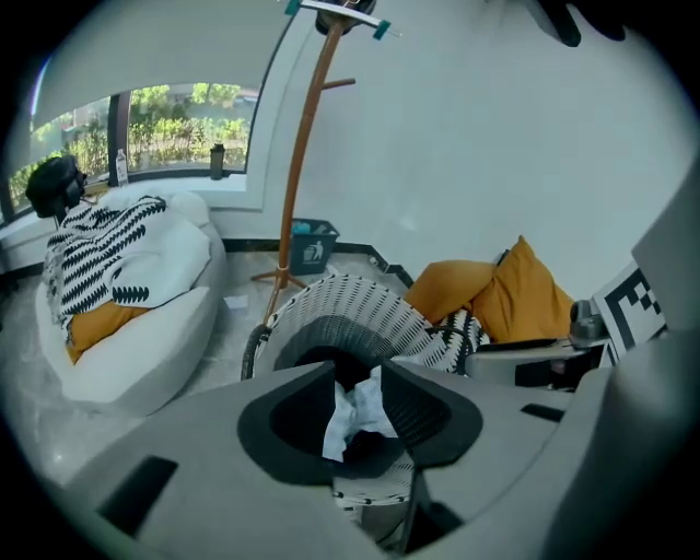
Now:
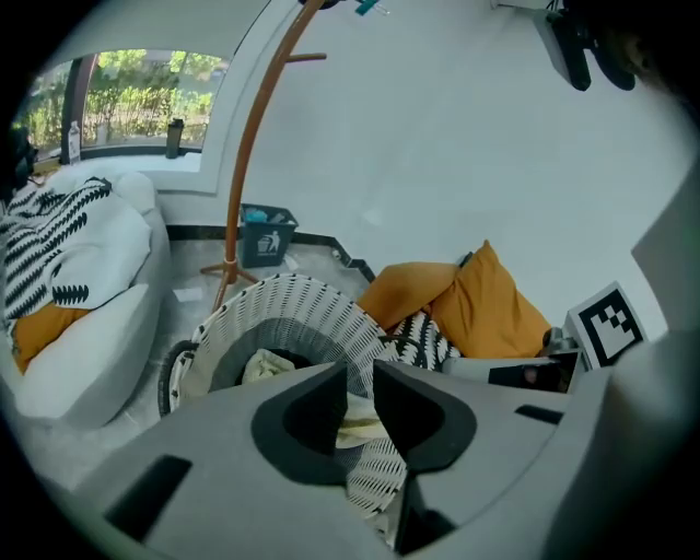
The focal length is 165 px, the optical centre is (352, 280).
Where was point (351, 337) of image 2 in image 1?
[399, 331]
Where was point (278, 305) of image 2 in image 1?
[331, 303]
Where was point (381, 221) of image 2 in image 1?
[415, 226]
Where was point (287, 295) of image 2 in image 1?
[340, 294]
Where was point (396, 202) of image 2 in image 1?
[429, 207]
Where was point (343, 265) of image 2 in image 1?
[381, 271]
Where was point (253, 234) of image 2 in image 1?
[299, 245]
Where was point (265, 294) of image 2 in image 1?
[322, 292]
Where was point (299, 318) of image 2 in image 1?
[349, 316]
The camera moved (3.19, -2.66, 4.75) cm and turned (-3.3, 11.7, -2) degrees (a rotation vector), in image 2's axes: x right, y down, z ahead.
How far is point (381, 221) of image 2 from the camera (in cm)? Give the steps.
Match in image 1: (415, 226)
Lens distortion: small
With the camera's turn undone = (415, 226) rotated by (3.3, -11.7, 2) degrees = (381, 220)
Disparity in y = 220 - 221 = -1 px, too small to triangulate
Estimated depth ≈ 107.0 cm
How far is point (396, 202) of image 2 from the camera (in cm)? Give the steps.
Match in image 1: (429, 207)
Lens distortion: too large to triangulate
Estimated depth ≈ 97.7 cm
